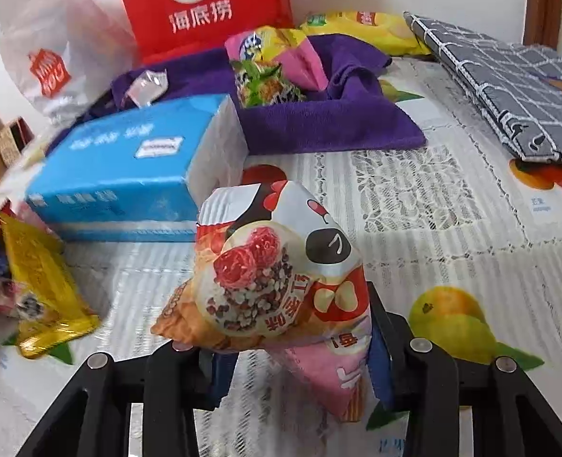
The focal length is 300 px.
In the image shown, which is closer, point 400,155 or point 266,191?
point 266,191

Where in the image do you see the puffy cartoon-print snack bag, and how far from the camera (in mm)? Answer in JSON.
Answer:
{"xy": [277, 270], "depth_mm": 71}

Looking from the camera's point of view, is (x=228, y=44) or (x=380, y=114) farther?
(x=228, y=44)

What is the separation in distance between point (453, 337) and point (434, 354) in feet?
0.187

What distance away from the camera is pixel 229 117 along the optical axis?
6.92 inches

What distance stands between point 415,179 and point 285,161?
0.092 meters

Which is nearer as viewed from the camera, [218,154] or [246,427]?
[246,427]

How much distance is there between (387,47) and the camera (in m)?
0.313

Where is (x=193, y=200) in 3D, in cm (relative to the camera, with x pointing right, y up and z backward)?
(-4.2, 1.3, -13.7)

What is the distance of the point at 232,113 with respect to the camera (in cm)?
18.2

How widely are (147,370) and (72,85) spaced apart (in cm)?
49.0

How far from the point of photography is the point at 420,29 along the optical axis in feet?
0.876

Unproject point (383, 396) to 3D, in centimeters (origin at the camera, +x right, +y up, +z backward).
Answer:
(2.7, -4.6, -6.7)

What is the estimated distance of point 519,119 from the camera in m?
0.160

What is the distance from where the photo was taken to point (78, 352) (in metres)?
0.132

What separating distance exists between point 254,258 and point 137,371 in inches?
1.95

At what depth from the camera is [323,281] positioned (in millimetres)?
77

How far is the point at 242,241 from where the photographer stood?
7.0 centimetres
